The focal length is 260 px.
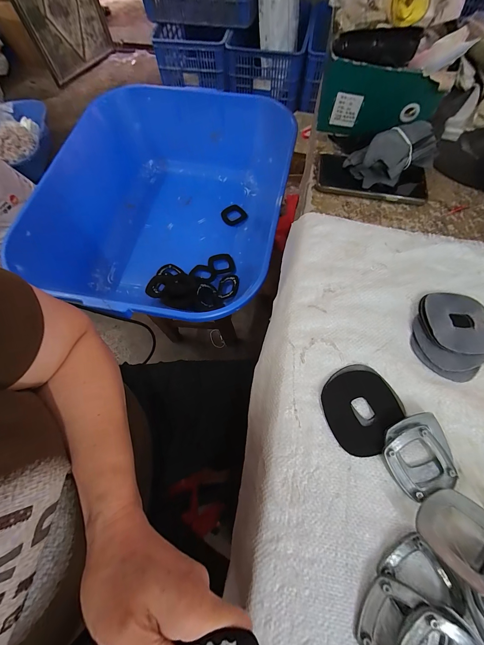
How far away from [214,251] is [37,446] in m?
0.584

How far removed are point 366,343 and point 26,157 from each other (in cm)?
169.4

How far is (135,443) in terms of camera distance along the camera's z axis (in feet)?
1.140

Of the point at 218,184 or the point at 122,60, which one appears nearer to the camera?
the point at 218,184

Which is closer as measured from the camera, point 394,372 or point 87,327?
point 87,327

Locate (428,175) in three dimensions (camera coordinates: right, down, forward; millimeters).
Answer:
(300, -236, 416)

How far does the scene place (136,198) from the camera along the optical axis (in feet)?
2.433

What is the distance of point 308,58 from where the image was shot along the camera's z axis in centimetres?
142.3

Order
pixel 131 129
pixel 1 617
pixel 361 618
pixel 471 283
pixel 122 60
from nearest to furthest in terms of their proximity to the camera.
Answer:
1. pixel 1 617
2. pixel 361 618
3. pixel 471 283
4. pixel 131 129
5. pixel 122 60

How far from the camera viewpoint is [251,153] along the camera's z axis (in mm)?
704

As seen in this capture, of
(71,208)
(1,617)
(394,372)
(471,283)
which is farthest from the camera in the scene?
(71,208)

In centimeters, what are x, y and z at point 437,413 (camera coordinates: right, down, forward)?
(20.5, 9.5, 27.2)

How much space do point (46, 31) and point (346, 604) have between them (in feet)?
8.780

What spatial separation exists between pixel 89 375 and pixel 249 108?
0.731 metres

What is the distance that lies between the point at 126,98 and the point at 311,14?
1.899 m

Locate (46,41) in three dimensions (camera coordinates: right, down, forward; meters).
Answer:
(-1.182, -1.706, 1.566)

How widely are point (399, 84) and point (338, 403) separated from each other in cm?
46.5

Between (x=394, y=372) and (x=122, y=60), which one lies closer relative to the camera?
(x=394, y=372)

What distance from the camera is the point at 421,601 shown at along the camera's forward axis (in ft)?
0.665

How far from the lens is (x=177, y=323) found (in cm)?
89.4

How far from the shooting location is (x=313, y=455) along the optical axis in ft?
0.843

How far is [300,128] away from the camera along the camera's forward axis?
43.12 inches

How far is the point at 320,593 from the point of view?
21.7 cm
